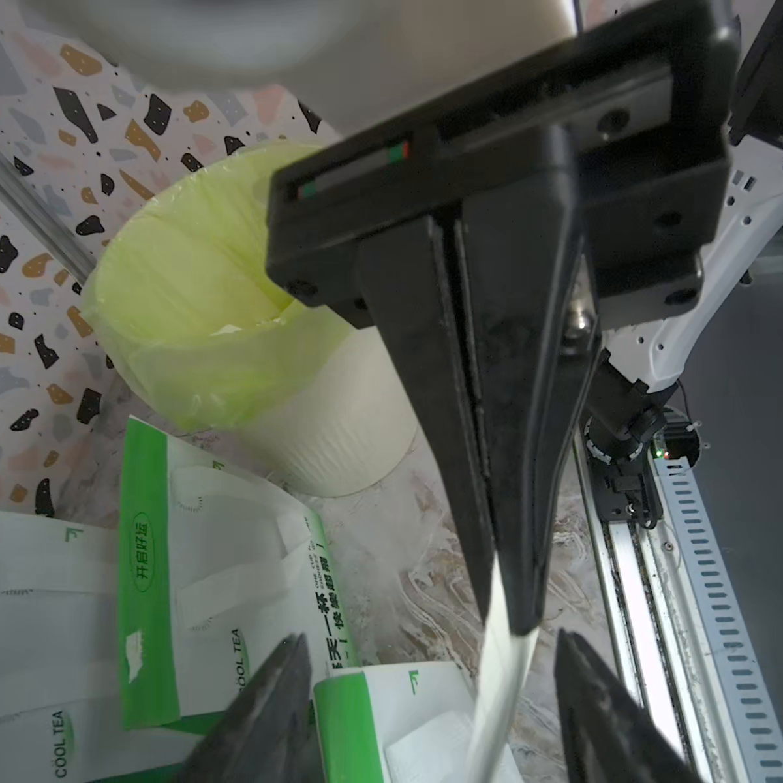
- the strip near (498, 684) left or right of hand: right
